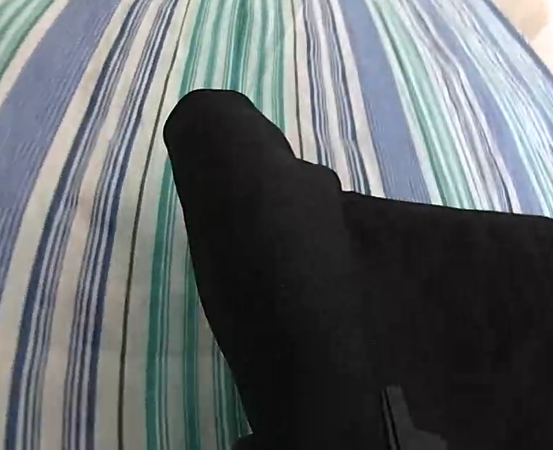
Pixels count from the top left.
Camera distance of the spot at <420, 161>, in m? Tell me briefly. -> The spot at <420, 161> lies at roughly 0.382 meters from the camera.
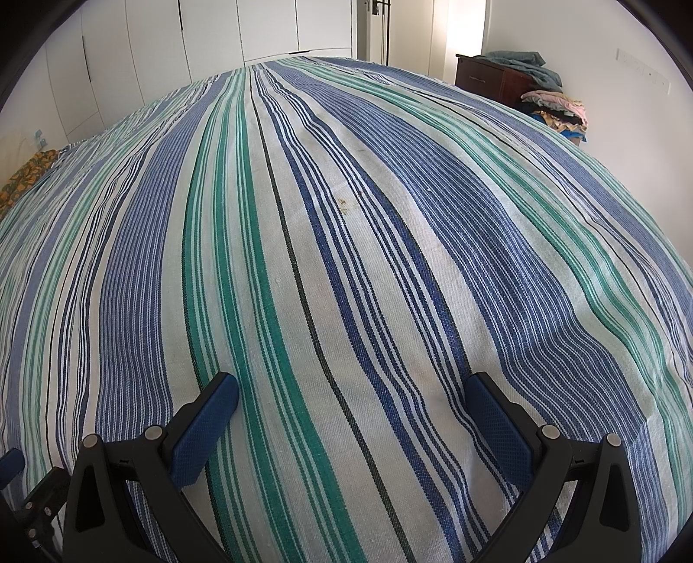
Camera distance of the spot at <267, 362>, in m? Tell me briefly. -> The spot at <267, 362> lies at roughly 0.103 meters from the camera.
